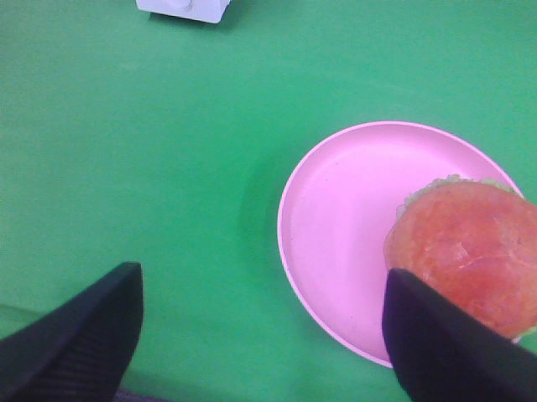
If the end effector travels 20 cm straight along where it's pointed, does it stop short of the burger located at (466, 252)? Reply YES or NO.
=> NO
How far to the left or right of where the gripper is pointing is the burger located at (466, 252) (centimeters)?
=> 11.9 right
